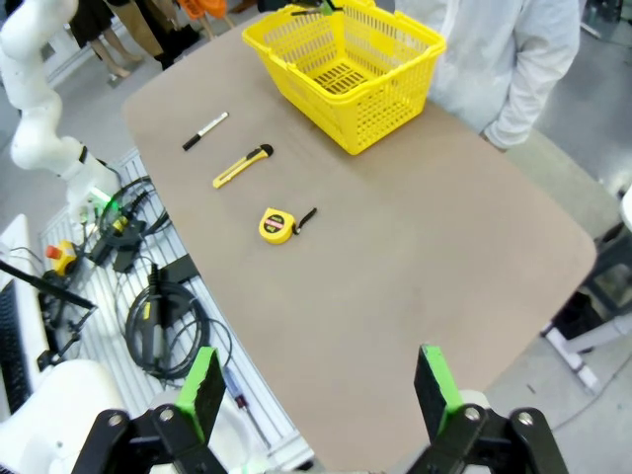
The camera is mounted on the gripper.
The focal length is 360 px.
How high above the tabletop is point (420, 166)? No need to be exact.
0 centimeters.

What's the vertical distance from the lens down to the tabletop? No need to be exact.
55 centimeters.

